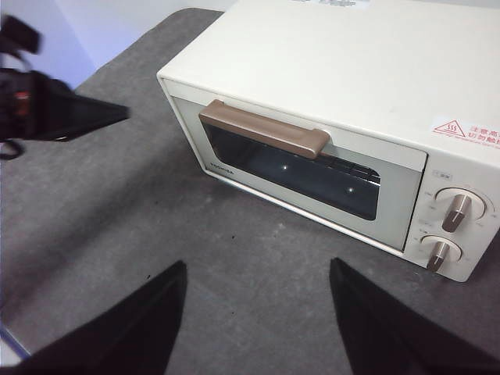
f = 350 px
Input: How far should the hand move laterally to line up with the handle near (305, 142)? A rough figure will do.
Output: 4 centimetres right
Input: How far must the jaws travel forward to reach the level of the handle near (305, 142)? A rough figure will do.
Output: approx. 19 centimetres
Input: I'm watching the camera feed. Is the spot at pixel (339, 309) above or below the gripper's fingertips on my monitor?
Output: below
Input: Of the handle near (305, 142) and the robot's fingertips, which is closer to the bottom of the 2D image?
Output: the robot's fingertips
